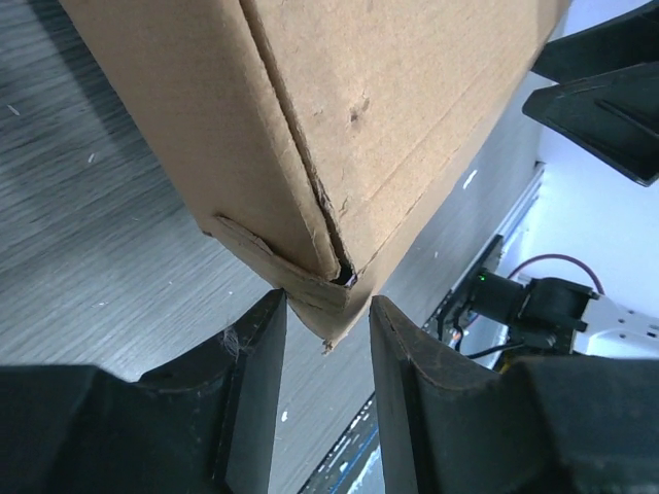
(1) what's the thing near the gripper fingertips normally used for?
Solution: packing, storing or shipping items
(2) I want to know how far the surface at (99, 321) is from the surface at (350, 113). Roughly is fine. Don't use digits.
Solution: Five inches
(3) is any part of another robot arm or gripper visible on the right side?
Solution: Yes, there are black gripper-like jaws at the upper right and a black and white mechanism below them.
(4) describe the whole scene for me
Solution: A worn brown cardboard box is tilted with one corner down between two black gripper fingers, over a grey wood-grain surface with small white specks. At the right there are more black jaws, a black and white mechanism with a cable, and a pale white background.
